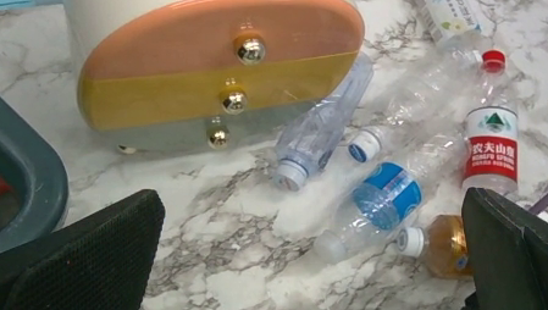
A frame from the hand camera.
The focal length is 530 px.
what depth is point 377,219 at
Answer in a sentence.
That's 53.9 cm.
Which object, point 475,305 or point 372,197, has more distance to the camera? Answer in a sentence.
The farther one is point 372,197.
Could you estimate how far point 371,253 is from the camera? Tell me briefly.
Estimated at 57.0 cm.
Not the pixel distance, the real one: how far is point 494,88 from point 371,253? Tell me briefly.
About 30.0 cm, straight-line.
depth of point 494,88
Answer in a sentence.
The camera is 68.7 cm from point 494,88.
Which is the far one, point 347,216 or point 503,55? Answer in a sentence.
Point 503,55 is the more distant one.
